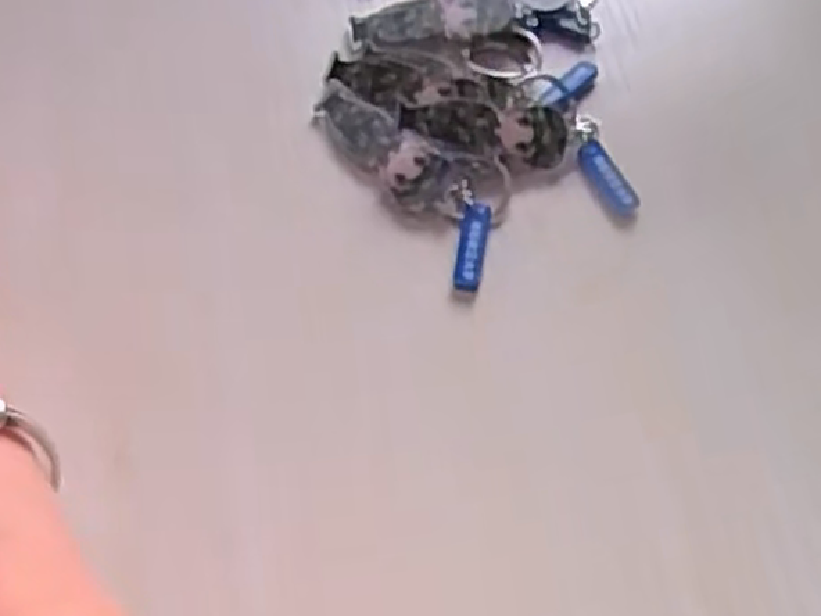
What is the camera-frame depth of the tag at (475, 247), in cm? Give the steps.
Edge pixels: (480, 201), (461, 294)
Real size across the view ~ 3.1 cm
Size in pixels = sqrt((480 - 461)**2 + (294 - 201)**2) = 95 px
Focal length ~ 1070 px
Distance = focal length * real size / size in pixels = 1070 * 3.1 / 95 = 34.9 cm
